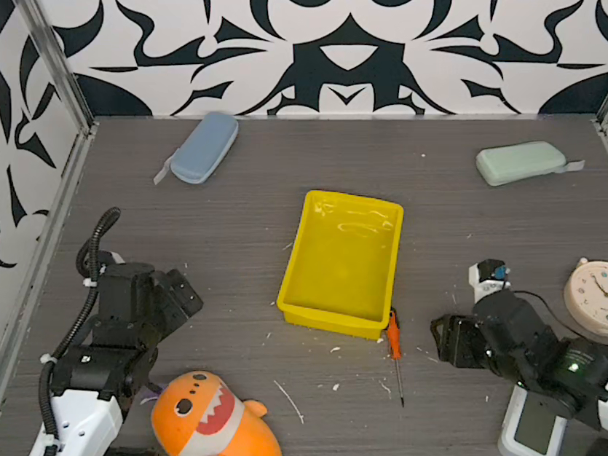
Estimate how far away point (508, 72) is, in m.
1.192
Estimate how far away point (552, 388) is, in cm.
59.4
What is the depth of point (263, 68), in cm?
117.5
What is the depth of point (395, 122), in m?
1.260
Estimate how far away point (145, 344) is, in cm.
64.3
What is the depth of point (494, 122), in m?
1.270
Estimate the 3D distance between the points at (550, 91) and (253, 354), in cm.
85.3
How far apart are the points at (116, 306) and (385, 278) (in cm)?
44.8
